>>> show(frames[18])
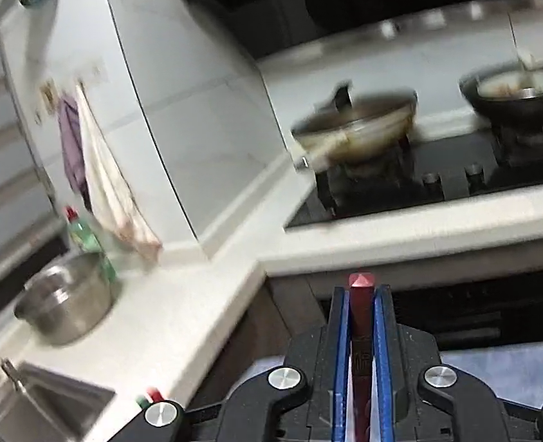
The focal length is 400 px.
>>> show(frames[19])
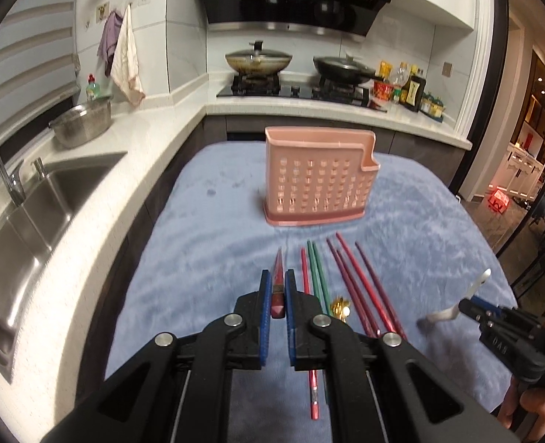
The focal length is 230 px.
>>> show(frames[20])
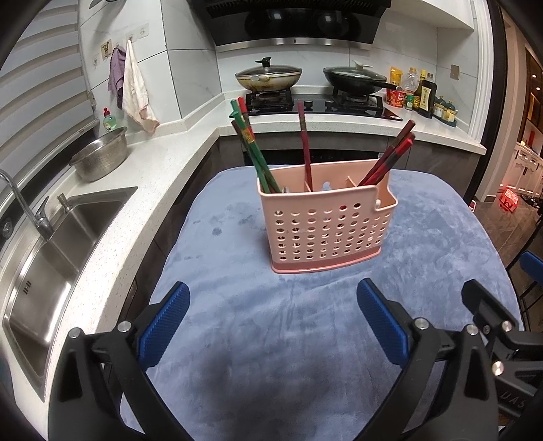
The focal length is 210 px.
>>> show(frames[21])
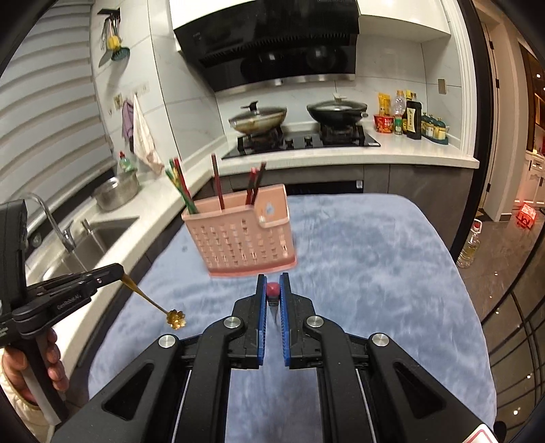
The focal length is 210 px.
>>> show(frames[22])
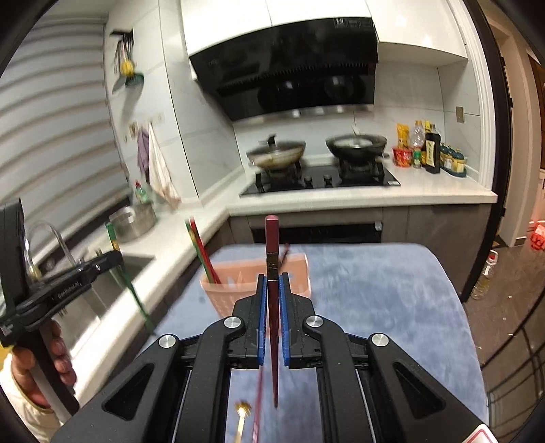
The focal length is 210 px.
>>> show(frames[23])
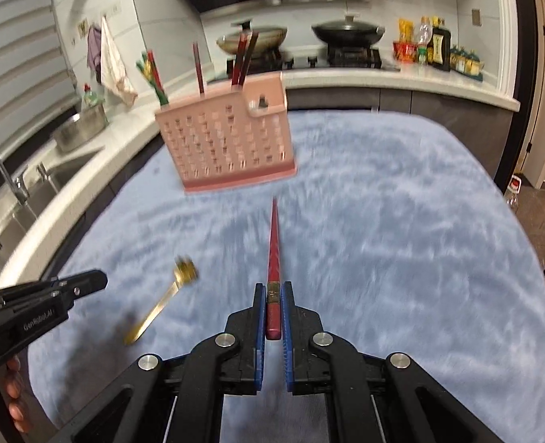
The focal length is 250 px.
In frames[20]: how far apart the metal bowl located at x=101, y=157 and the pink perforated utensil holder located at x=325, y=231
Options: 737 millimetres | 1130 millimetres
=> 737 millimetres
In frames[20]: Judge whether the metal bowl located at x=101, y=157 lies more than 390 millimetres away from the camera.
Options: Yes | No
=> Yes
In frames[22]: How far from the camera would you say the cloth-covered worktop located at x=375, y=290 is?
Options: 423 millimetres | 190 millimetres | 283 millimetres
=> 423 millimetres
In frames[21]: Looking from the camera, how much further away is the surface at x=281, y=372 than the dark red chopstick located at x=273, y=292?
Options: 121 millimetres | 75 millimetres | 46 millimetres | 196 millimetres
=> 121 millimetres
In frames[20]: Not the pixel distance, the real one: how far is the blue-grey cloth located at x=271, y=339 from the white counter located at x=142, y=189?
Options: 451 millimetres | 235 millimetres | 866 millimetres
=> 451 millimetres
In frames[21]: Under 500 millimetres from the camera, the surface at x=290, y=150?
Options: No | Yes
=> No
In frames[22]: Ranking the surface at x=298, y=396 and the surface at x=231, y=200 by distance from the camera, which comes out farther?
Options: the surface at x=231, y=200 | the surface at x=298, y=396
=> the surface at x=231, y=200
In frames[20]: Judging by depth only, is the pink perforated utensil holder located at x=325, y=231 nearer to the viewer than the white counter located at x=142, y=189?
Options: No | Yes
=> Yes
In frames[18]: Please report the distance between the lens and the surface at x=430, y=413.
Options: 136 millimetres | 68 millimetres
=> 68 millimetres
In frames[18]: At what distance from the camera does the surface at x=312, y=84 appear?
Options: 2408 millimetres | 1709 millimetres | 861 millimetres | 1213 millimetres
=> 1213 millimetres
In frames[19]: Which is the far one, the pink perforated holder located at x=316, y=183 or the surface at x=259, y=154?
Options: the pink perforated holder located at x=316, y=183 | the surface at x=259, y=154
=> the surface at x=259, y=154
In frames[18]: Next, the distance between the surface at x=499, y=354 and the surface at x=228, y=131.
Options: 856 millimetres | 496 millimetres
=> 856 millimetres
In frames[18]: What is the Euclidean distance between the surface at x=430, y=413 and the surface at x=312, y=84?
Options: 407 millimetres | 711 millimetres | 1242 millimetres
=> 1242 millimetres
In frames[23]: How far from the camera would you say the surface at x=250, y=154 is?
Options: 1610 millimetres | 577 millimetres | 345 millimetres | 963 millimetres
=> 345 millimetres
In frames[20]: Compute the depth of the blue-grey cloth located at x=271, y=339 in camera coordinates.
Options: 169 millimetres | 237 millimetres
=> 237 millimetres
